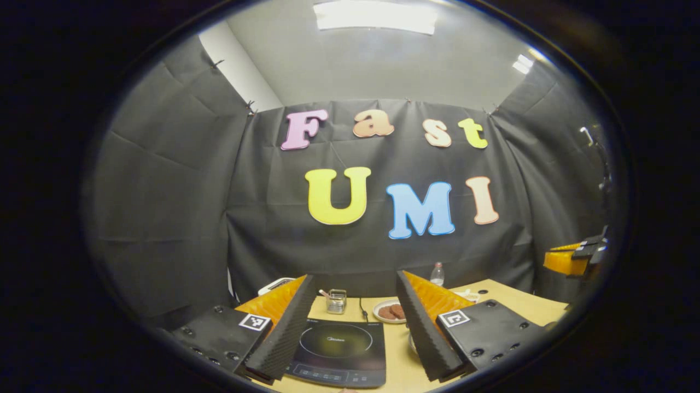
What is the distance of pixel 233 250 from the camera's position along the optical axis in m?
0.864

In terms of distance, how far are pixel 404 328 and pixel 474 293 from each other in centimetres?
41.8

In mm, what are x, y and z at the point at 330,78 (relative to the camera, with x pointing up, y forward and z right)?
(1871, 1817, -274)

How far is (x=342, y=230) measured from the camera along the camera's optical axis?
2.884 ft

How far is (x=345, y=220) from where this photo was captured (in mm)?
890

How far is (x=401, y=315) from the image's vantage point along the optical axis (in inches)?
21.13

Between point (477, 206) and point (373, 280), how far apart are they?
2.494 ft

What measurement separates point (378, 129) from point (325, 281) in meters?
1.057

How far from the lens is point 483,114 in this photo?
0.950 metres

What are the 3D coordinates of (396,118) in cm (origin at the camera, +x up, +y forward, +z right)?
(61.5, 101.6, 30.1)

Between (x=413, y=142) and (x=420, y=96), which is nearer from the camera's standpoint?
(x=413, y=142)

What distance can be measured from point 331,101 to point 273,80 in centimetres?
154.4

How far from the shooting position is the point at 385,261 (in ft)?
2.740

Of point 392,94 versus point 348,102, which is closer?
point 348,102

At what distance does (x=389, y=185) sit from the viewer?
3.010 ft

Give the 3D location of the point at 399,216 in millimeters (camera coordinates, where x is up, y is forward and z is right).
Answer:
(-98, 880, 253)

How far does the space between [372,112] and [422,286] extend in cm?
121.5

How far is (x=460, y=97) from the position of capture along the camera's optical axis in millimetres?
1799

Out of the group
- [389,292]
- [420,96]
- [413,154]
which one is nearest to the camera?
[389,292]

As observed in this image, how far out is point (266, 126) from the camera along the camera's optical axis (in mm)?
1069

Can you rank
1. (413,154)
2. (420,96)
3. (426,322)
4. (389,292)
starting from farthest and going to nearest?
(420,96) → (413,154) → (389,292) → (426,322)

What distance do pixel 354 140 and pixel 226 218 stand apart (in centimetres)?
96.3
